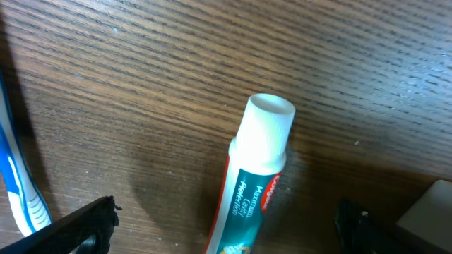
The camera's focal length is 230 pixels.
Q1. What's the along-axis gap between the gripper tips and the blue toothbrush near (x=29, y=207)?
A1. Approx. 0.9 cm.

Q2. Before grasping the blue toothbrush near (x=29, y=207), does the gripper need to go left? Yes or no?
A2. Yes.

